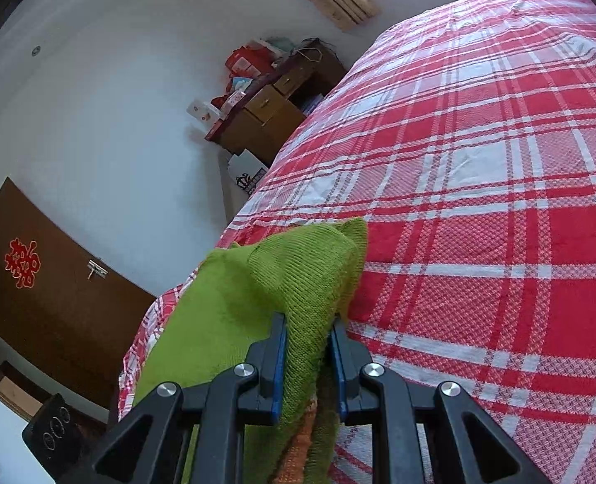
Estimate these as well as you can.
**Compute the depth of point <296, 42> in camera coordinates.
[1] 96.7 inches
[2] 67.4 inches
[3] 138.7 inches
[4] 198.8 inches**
2

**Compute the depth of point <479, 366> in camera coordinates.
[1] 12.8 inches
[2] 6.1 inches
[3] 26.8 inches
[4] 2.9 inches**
4

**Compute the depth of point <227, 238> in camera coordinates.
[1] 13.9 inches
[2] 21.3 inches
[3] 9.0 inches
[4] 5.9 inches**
1

